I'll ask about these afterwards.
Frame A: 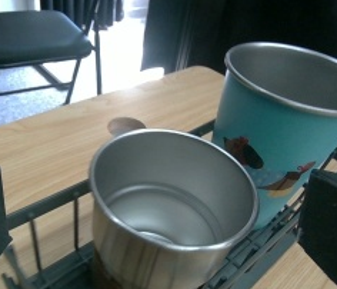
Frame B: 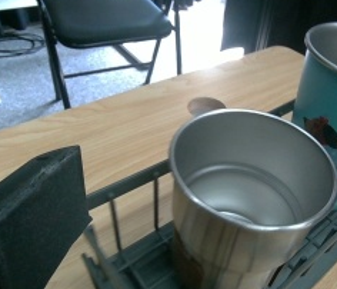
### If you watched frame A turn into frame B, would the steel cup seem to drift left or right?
right

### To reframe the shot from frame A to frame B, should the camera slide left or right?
left

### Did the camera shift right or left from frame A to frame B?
left

